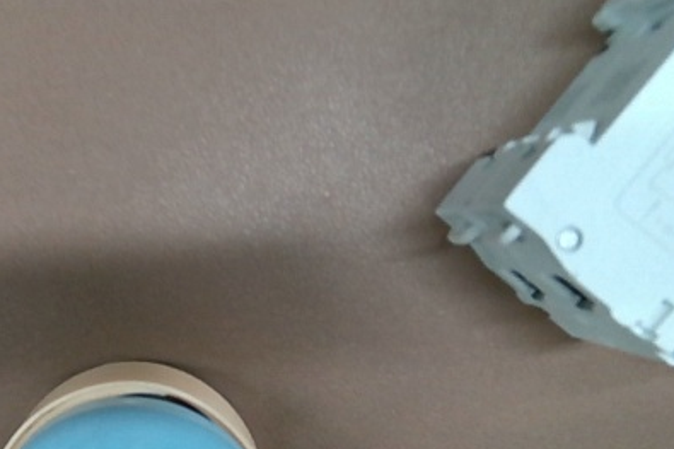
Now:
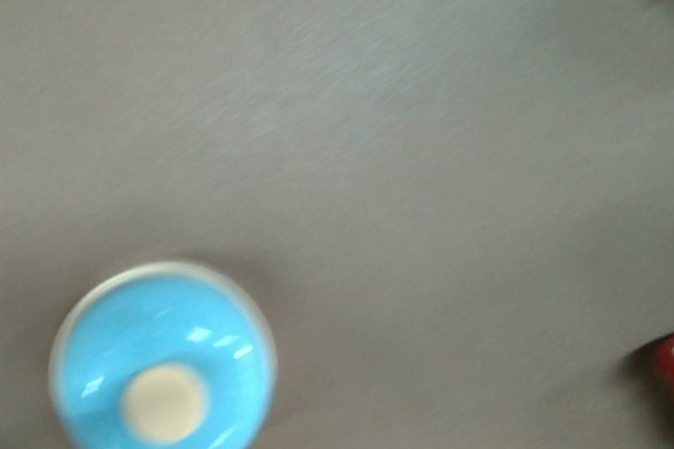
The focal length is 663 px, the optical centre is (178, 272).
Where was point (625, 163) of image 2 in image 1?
[338, 445]
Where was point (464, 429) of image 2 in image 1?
out of view
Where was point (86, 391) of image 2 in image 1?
moved
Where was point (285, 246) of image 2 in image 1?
out of view
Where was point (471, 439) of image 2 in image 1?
out of view
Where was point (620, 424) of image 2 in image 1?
out of view
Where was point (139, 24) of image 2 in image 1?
out of view
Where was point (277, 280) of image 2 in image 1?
out of view
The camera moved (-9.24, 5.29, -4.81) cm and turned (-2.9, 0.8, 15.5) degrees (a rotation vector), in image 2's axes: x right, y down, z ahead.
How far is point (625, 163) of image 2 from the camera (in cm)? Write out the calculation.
Same point in image 1: (338, 445)
Lens distortion: small
Without the rotation = (338, 445) rotated by (2.9, -0.8, -15.5) degrees = (362, 363)
Shift in x = 362 − 625 = -263 px
Pixels from centre = 362 − 178 = 184 px
Depth = (focal length × move right − pixels from centre × move ahead) / shift = (663 × (-9.24) − 184 × (-4.81)) / (-263) = (-6126.12 − (-885.04)) / (-263) = -5241.08 / (-263) = 19.9 cm
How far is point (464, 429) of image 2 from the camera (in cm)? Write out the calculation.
Same point in image 1: out of view, so can't triangulate
Depth ≈ 20.5 cm
